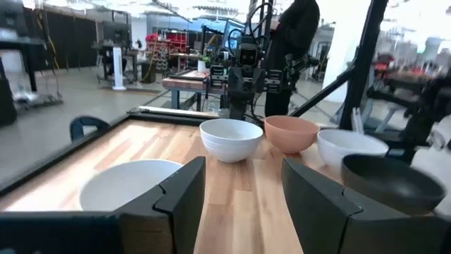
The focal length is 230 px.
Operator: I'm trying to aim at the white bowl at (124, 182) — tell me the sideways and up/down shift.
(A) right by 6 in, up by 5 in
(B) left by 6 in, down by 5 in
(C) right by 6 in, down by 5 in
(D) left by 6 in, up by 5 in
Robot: (B) left by 6 in, down by 5 in
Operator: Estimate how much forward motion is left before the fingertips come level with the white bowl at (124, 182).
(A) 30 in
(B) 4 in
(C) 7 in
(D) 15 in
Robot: (C) 7 in
